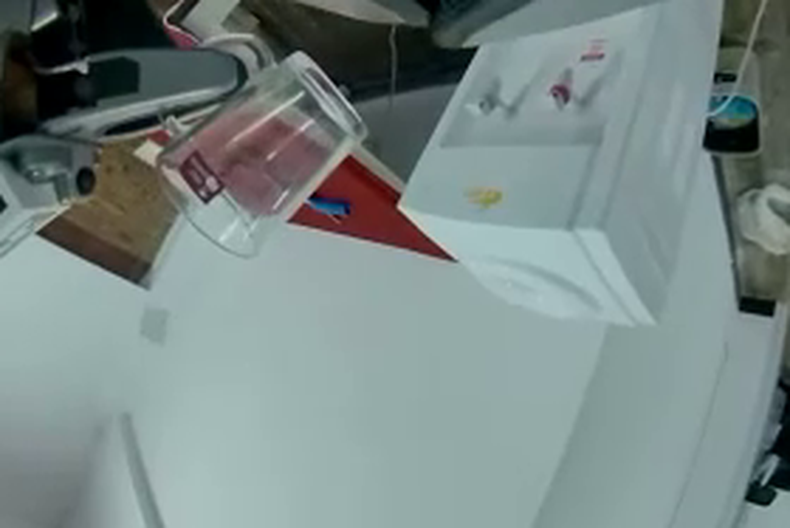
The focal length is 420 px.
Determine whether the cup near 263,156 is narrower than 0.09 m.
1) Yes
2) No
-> 1) Yes
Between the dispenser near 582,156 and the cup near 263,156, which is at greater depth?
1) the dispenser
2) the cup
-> 1) the dispenser
